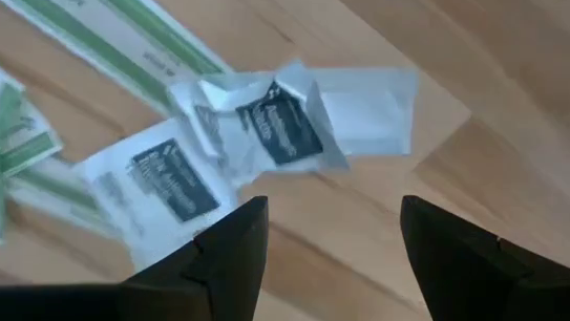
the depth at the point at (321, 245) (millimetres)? 176 millimetres
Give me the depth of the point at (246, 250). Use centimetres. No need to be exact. 8 centimetres
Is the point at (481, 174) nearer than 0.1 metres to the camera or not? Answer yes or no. No
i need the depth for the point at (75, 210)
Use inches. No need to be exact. 7 inches
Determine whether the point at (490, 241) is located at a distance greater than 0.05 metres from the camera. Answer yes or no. Yes
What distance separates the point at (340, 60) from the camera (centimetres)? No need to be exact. 11 centimetres
